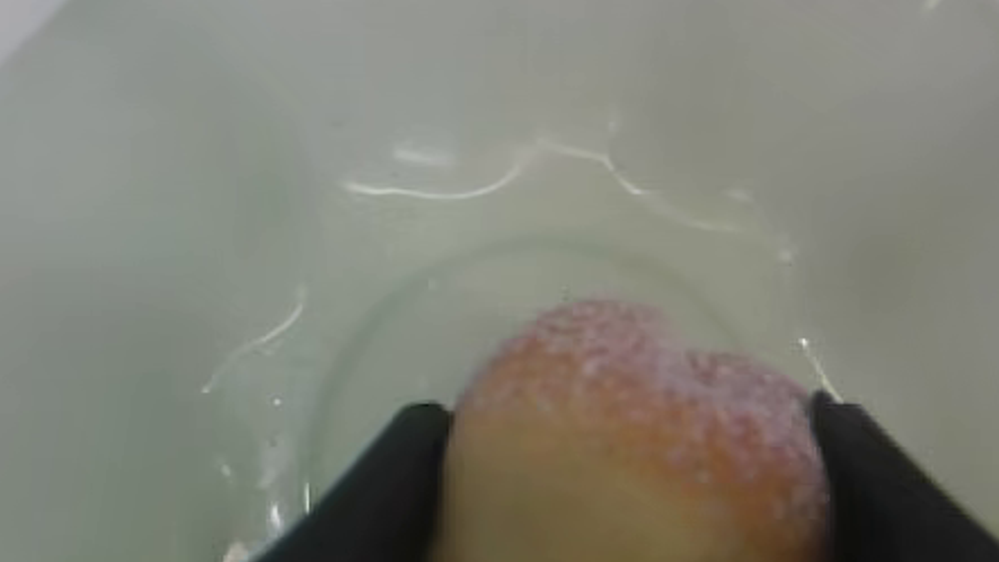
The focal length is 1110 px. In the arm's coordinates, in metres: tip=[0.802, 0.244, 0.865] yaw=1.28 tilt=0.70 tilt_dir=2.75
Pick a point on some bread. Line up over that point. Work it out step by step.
Bread: pixel (632, 527)
Where the gripper would land: (631, 485)
Offset right in the picture ~ -0.002 m
Offset up in the picture ~ -0.006 m
Picture right, in the arm's axes = (cos(yaw), sin(yaw)) = (cos(1.28), sin(1.28)) = (0.287, 0.958)
Picture up, in the arm's axes = (-sin(yaw), cos(yaw)) = (-0.958, 0.287)
Move = offset right * picture right + offset up * picture up = -0.002 * (0.287, 0.958) + (-0.006) * (-0.958, 0.287) = (0.005, -0.004) m
Goal = tip + move = (0.802, 0.244) + (0.005, -0.004) = (0.807, 0.240) m
Distance to move = sqrt(0.005**2 + (-0.004)**2) = 0.006 m
Lined up before moving (within 0.02 m)? 0.006 < 0.02, so yes
